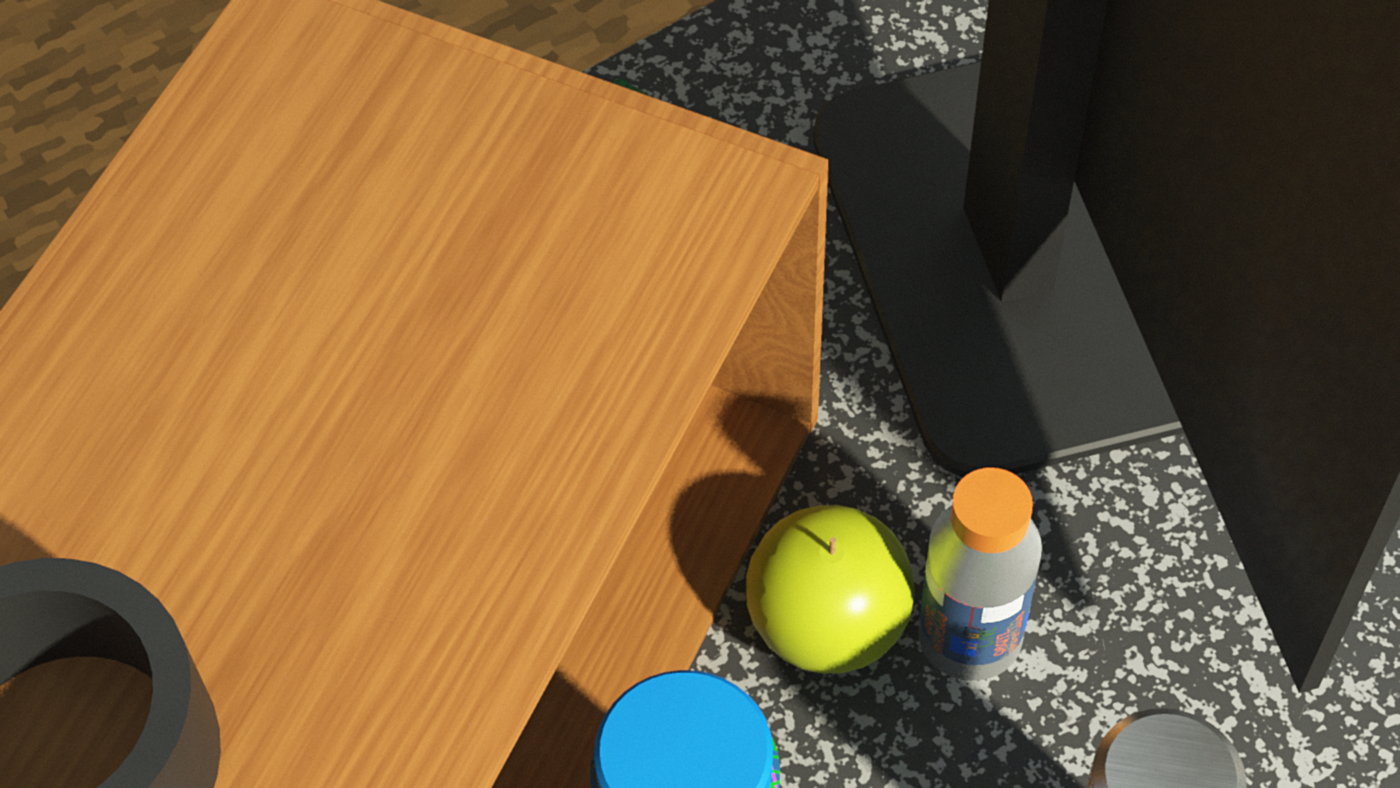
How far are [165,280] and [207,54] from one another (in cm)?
10.7

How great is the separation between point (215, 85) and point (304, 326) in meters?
0.121

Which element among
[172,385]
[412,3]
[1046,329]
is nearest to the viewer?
[172,385]

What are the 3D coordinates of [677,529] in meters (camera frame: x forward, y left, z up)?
(1.017, 0.010, -0.058)

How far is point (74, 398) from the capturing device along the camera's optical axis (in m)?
0.846

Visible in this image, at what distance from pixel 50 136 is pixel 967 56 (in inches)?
41.45

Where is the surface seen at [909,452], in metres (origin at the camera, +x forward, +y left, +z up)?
(1.044, -0.092, -0.026)

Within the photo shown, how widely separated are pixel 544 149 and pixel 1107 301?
0.301m

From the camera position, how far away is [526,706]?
77.9 cm

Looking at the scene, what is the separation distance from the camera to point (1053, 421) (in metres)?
1.039

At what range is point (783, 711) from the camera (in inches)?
38.56

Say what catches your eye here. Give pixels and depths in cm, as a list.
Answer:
- bottle [980, 577]: 91.4 cm

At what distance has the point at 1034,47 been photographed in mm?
931

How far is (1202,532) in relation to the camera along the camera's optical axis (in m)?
1.020

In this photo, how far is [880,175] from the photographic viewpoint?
1.112 meters

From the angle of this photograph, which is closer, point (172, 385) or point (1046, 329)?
point (172, 385)

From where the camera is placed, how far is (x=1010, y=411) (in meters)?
1.042

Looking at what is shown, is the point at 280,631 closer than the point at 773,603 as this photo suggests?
Yes
